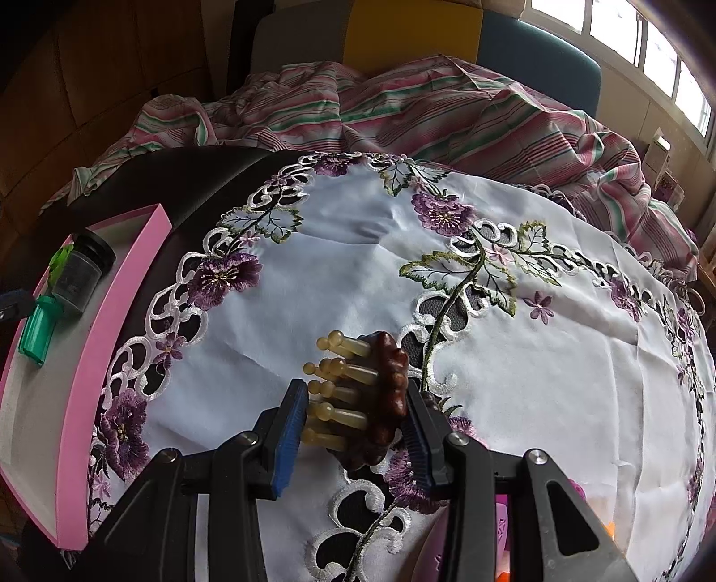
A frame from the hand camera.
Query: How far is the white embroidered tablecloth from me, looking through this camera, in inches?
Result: 7.0in
